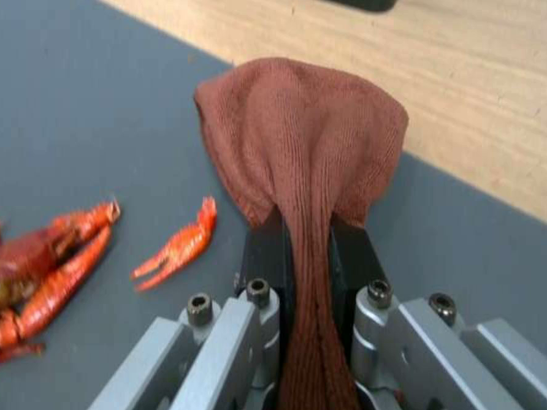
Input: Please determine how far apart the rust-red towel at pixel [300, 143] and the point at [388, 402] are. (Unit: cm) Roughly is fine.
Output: 8cm.
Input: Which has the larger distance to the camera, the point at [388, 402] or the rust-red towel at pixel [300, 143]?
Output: The rust-red towel at pixel [300, 143].
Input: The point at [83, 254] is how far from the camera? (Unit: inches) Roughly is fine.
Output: 6in.
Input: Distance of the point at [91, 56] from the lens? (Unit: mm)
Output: 276mm.
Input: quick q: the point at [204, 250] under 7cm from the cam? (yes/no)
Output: No.
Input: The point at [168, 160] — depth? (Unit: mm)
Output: 204mm.
